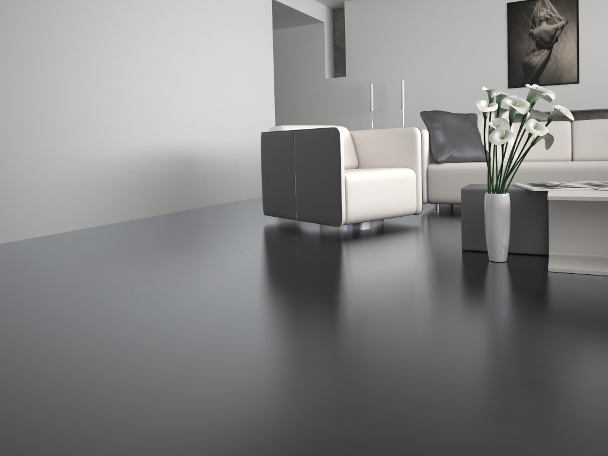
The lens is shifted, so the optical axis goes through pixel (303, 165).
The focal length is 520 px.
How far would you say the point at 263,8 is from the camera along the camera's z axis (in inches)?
231

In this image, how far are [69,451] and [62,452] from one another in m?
0.01

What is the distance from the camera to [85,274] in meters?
2.35

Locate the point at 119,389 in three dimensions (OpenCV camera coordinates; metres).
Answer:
(-0.42, 0.52, 1.20)

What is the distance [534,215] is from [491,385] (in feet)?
4.89

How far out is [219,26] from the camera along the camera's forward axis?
203 inches

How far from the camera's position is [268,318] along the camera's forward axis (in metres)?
1.67

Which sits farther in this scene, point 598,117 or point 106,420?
point 598,117

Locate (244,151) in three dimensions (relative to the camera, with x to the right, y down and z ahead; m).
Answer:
(-0.63, -0.14, 5.54)

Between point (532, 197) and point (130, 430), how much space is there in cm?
207

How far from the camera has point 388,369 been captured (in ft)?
4.18

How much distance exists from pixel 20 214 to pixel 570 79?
5.59m

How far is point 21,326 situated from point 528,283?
1.79 m

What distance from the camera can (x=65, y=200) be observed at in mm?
3612

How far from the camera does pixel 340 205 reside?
317 centimetres

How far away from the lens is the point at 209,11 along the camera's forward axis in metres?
5.02

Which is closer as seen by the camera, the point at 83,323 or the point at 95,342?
the point at 95,342

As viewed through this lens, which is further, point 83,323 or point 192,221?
point 192,221

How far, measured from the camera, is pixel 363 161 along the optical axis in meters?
3.99

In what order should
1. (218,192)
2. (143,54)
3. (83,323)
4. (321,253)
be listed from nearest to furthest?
1. (83,323)
2. (321,253)
3. (143,54)
4. (218,192)

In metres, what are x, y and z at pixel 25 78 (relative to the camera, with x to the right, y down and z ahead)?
(-1.79, -0.56, 3.36)

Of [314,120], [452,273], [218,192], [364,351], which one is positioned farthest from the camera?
[314,120]

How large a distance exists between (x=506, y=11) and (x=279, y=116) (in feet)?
10.9
